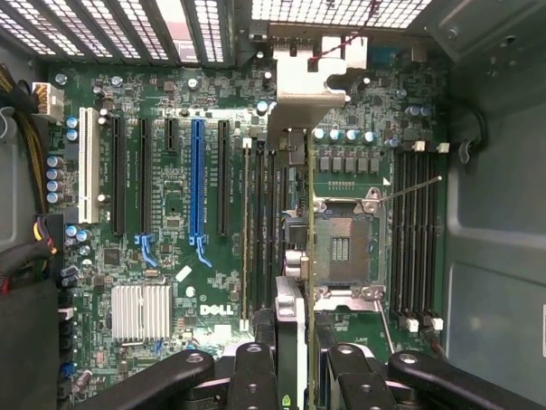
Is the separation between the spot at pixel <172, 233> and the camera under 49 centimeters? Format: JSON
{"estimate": true}
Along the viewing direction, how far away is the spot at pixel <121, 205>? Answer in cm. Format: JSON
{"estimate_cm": 27.7}
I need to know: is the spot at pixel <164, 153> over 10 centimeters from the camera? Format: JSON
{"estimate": true}
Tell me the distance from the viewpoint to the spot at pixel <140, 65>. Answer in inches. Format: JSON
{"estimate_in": 11.0}
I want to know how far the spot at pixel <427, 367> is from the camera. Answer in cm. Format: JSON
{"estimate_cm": 9.5}
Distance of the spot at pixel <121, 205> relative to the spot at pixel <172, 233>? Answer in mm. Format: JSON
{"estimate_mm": 45}
